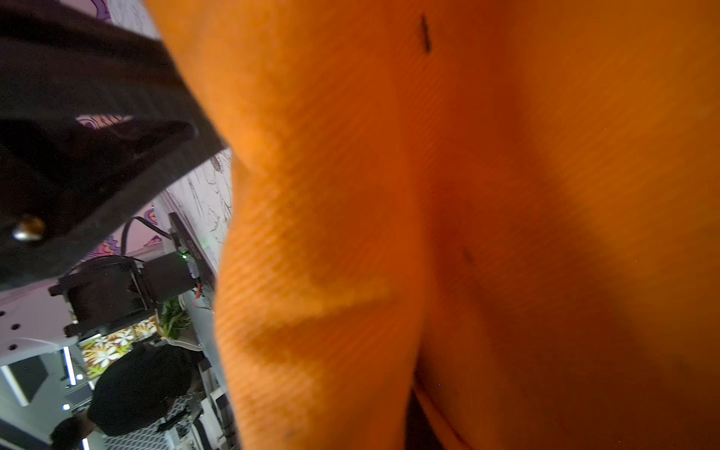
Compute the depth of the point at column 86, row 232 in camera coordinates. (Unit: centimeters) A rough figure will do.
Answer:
about 8 centimeters
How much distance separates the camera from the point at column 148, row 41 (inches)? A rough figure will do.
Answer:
about 3 inches
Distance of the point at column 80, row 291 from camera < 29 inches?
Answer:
yes
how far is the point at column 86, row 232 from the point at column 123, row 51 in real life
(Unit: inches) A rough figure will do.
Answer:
about 2 inches
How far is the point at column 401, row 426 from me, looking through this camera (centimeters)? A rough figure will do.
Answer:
about 6 centimeters
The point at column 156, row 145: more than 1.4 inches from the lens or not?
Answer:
yes
